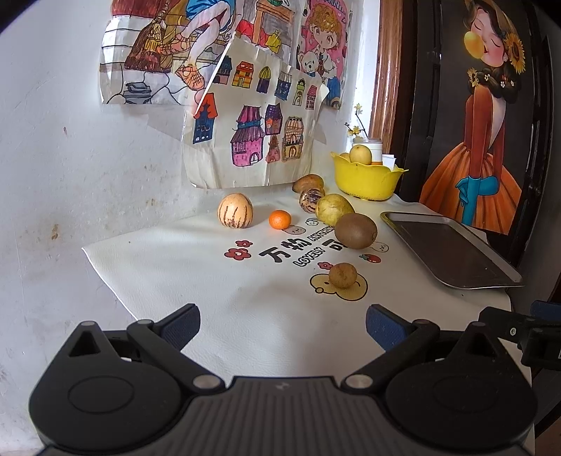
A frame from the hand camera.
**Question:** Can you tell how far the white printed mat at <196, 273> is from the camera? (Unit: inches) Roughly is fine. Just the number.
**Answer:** 10

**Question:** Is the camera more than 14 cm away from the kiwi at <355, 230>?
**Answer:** yes

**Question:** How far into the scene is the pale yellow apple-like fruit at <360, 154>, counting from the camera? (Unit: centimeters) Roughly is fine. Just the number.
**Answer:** 56

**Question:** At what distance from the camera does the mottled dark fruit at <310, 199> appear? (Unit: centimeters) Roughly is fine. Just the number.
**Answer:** 47

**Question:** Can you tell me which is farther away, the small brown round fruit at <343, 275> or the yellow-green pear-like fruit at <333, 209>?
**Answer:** yellow-green pear-like fruit

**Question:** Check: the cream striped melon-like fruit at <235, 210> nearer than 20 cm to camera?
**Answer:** no

